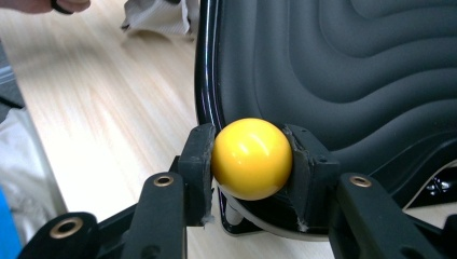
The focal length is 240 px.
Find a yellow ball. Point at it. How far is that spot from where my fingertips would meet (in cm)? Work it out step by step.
Where the fingertips would meet: at (246, 143), depth ≈ 11.2 cm
Yellow ball: at (251, 158), depth ≈ 8.6 cm
Forward = object depth − fingertip depth = 8.6 − 11.2 = -2.6 cm
Right of the fingertips ≈ 0.0 cm
Down from the fingertips ≈ 0.4 cm
Total distance = √(forward² + right² + down²) = √((-2.6)² + 0.0² + 0.4²) = 2.6 cm
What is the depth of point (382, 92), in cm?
15.9
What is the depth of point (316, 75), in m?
0.159
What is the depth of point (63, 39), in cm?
32.3
